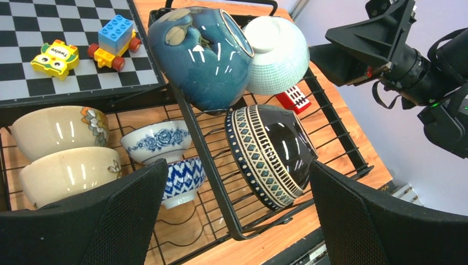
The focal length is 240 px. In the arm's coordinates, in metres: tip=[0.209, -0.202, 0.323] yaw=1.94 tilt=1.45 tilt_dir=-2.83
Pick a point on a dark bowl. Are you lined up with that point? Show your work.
Dark bowl: at (274, 150)
Spot straight below the gripper: (163, 236)
Gap right in the picture: about 0.044 m
Gap up in the picture: about 0.032 m
Picture right, in the arm's axes = (cos(yaw), sin(yaw)) = (cos(1.94), sin(1.94)) = (-0.361, 0.933)
Picture up, in the arm's axes = (-sin(yaw), cos(yaw)) = (-0.933, -0.361)
Move = gap right * picture right + gap up * picture up = 0.044 * (-0.361, 0.933) + 0.032 * (-0.933, -0.361) = (-0.046, 0.029) m
Goal = tip + move = (0.209, -0.202) + (-0.046, 0.029) = (0.163, -0.173) m
Distance to move = sqrt((-0.046)^2 + 0.029^2) = 0.054 m
Lined up (within 0.02 m)? 0.054 >= 0.02, so no
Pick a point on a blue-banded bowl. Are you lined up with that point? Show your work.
Blue-banded bowl: at (187, 176)
Spot straight below the gripper: (163, 236)
Gap right in the picture: about 0.007 m
Gap up in the picture: about 0.067 m
Picture right, in the arm's axes = (cos(yaw), sin(yaw)) = (cos(1.94), sin(1.94)) = (-0.361, 0.933)
Picture up, in the arm's axes = (-sin(yaw), cos(yaw)) = (-0.933, -0.361)
Move = gap right * picture right + gap up * picture up = 0.007 * (-0.361, 0.933) + 0.067 * (-0.933, -0.361) = (-0.065, -0.018) m
Goal = tip + move = (0.209, -0.202) + (-0.065, -0.018) = (0.144, -0.220) m
Distance to move = sqrt((-0.065)^2 + (-0.018)^2) = 0.067 m
Lined up (within 0.02 m)? 0.067 >= 0.02, so no
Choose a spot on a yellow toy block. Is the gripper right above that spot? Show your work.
Yellow toy block: at (57, 60)
Spot straight below the gripper: (163, 236)
Gap right in the picture: about -0.237 m
Gap up in the picture: about 0.262 m
Picture right, in the arm's axes = (cos(yaw), sin(yaw)) = (cos(1.94), sin(1.94)) = (-0.361, 0.933)
Picture up, in the arm's axes = (-sin(yaw), cos(yaw)) = (-0.933, -0.361)
Move = gap right * picture right + gap up * picture up = -0.237 * (-0.361, 0.933) + 0.262 * (-0.933, -0.361) = (-0.159, -0.316) m
Goal = tip + move = (0.209, -0.202) + (-0.159, -0.316) = (0.050, -0.518) m
Distance to move = sqrt((-0.159)^2 + (-0.316)^2) = 0.354 m
Lined up (within 0.02 m)? 0.354 >= 0.02, so no
